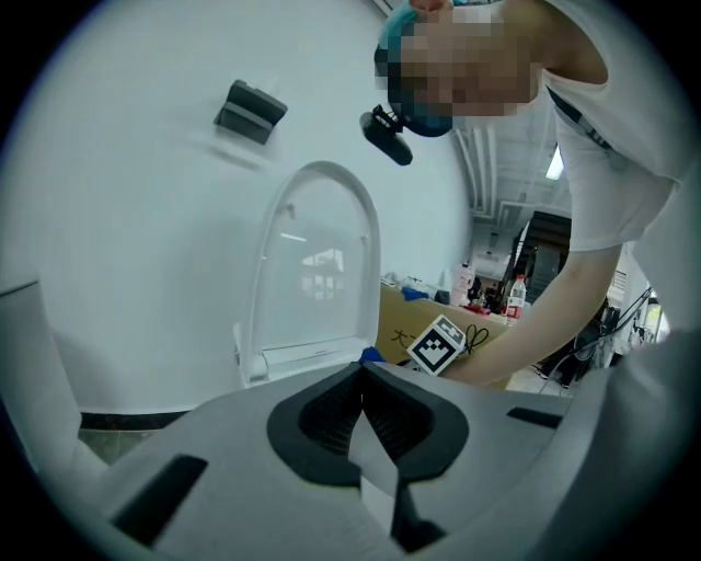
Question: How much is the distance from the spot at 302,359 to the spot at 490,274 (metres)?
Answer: 5.069m

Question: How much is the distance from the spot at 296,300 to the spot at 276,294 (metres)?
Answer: 0.052m

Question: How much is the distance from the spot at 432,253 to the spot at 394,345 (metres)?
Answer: 1.133m

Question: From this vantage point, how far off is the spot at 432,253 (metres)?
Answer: 1.573m

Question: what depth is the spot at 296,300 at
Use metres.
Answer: 0.374m

